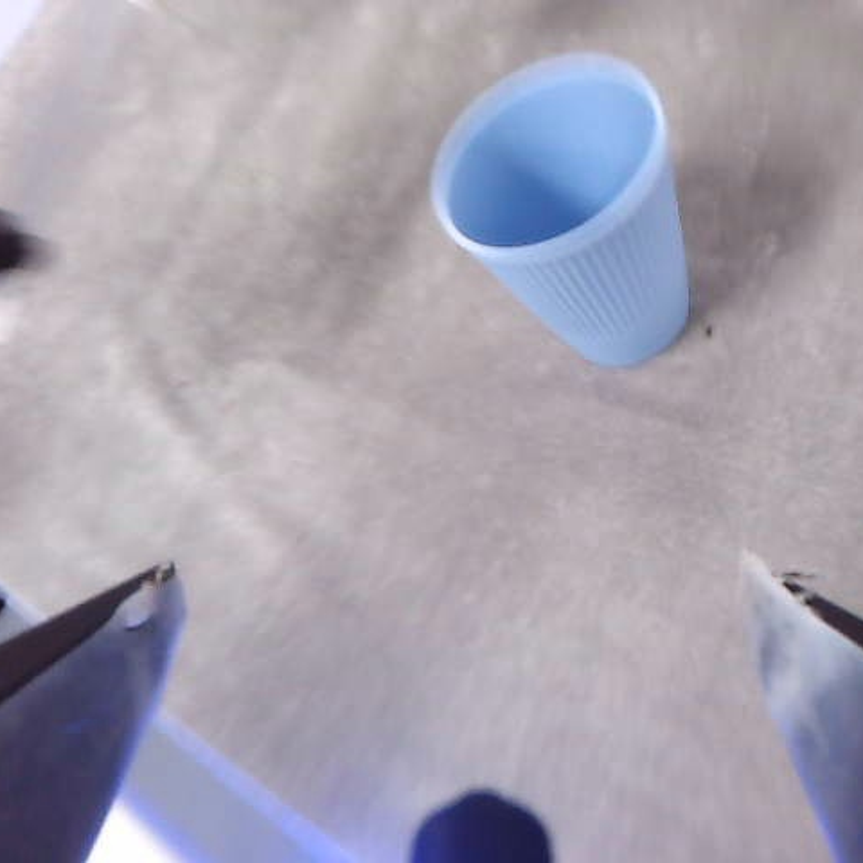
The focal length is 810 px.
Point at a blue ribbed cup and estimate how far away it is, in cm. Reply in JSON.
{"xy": [552, 178], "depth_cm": 32.5}
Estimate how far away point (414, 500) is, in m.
0.375
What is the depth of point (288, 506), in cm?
40.8
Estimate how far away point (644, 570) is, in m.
0.314
